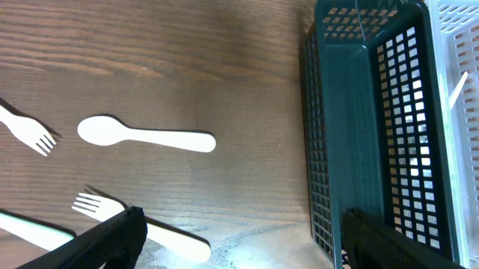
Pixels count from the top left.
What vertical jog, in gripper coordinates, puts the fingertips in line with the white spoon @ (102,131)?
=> Down 5.0 cm.
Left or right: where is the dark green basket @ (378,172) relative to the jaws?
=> Right.
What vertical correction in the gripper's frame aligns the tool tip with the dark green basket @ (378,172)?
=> Down 11.5 cm.
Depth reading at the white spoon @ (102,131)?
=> Approximately 28.5 cm.
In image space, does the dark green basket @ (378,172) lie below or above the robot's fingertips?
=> Above.
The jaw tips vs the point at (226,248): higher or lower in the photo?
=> Higher.
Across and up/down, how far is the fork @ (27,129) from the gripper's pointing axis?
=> Left 24.3 cm, down 4.3 cm.
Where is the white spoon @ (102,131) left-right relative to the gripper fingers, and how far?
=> Left 16.4 cm.
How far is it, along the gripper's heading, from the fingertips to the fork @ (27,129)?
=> Approximately 17.6 cm.
